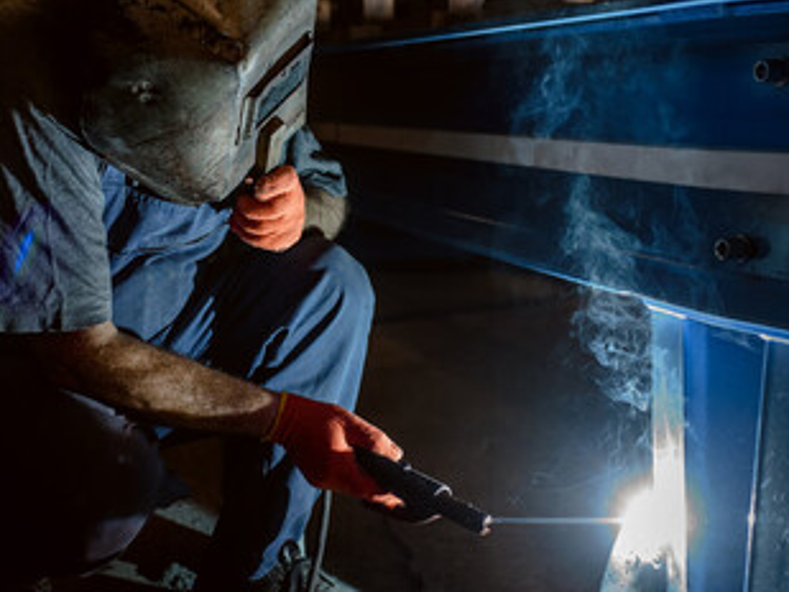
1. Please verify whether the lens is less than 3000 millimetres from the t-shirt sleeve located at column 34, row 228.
Yes.
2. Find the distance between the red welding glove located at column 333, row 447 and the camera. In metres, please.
1.345 metres.
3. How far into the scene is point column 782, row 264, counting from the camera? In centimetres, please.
118.1 centimetres.
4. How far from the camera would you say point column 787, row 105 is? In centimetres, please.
114.4 centimetres.
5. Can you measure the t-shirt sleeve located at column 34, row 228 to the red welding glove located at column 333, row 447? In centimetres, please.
43.4 centimetres.
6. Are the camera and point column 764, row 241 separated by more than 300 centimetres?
No.
